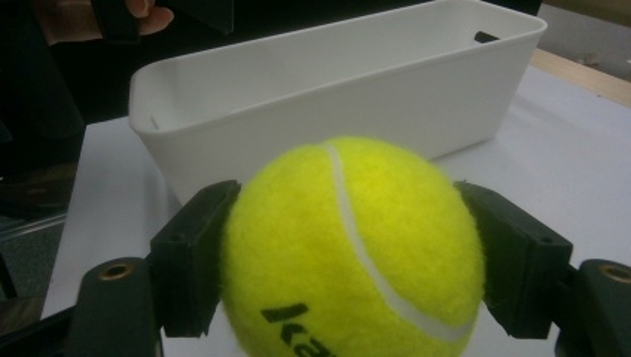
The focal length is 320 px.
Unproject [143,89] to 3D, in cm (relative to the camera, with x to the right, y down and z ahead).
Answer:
(-11.2, -5.8, 21.0)

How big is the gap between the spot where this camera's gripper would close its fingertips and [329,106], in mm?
90

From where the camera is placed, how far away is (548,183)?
0.797ft

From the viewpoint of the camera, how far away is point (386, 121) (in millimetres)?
214

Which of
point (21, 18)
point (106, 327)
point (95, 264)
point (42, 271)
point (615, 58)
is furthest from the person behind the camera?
point (615, 58)

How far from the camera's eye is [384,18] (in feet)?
0.880

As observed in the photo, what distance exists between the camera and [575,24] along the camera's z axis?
206.6 centimetres

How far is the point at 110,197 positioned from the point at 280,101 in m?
0.187

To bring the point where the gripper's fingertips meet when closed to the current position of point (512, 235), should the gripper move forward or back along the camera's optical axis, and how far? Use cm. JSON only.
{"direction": "back", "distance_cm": 4.0}

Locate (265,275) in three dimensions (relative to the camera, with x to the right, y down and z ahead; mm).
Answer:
(-8, 16, 54)

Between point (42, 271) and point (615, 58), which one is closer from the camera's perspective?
point (42, 271)

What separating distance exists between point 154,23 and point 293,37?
0.107m

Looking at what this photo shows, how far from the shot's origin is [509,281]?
7.3 cm

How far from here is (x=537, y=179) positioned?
0.247 meters

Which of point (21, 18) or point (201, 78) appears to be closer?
point (21, 18)

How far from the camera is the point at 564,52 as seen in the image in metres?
1.877

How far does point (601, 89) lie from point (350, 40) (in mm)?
325

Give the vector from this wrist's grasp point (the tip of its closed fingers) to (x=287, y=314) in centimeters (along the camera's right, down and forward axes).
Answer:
(-1.3, 1.6, -6.0)

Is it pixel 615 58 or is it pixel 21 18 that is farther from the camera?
pixel 615 58

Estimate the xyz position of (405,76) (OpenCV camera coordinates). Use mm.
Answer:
(55, -62, 198)

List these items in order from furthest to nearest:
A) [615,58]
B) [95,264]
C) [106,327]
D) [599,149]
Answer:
[615,58], [599,149], [95,264], [106,327]

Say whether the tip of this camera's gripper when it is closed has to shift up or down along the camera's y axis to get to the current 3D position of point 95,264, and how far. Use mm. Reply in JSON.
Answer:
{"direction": "down", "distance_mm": 52}

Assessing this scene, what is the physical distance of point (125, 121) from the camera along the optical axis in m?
0.353

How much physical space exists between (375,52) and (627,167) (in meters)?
0.216

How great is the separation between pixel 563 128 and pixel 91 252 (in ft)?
1.313

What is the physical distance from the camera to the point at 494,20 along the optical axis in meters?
0.259

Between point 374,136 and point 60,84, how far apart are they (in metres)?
0.189
